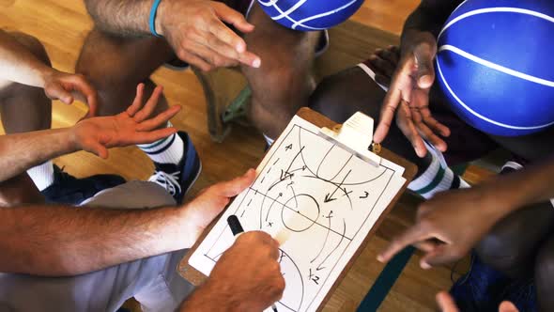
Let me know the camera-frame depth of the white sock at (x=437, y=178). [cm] About 153.4 cm from the camera.
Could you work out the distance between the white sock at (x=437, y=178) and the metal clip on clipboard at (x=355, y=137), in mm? 415 mm
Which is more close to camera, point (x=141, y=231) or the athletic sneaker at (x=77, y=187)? Point (x=141, y=231), by the look of it.
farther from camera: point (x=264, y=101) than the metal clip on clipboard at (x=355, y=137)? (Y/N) Y
